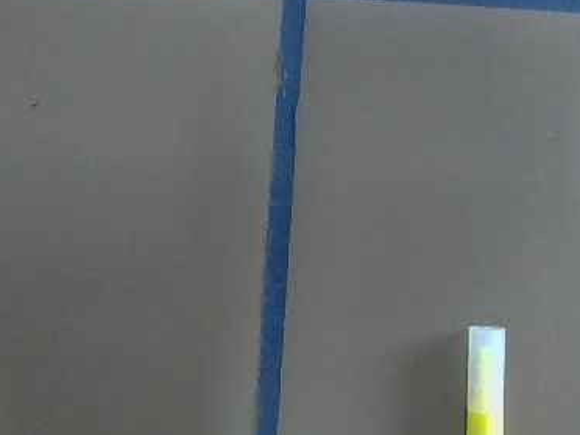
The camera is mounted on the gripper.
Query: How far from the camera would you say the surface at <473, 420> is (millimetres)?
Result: 299 millimetres
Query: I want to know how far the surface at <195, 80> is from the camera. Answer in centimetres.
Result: 31.8 centimetres
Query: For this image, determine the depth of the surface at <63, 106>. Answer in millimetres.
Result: 320 millimetres
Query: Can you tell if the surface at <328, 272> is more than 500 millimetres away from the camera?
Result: no
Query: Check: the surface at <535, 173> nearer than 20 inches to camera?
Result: yes
